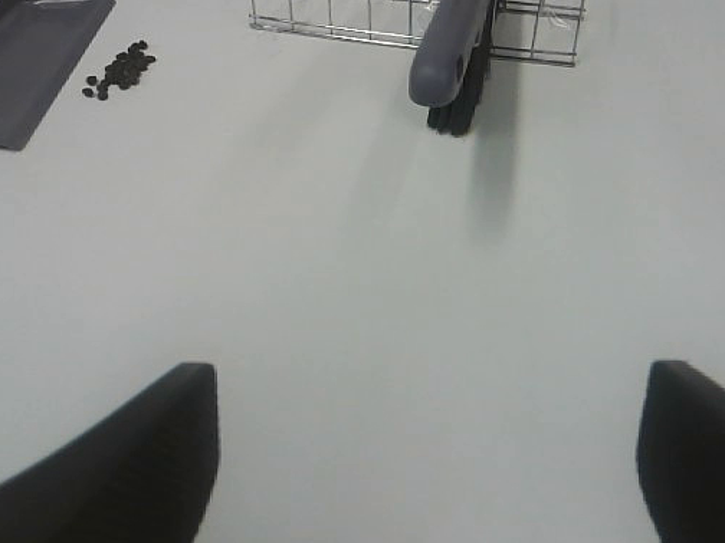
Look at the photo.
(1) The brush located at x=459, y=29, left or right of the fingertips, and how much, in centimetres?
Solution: right: 2.6 centimetres
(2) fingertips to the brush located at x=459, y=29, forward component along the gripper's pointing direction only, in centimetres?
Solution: approximately 35.3 centimetres
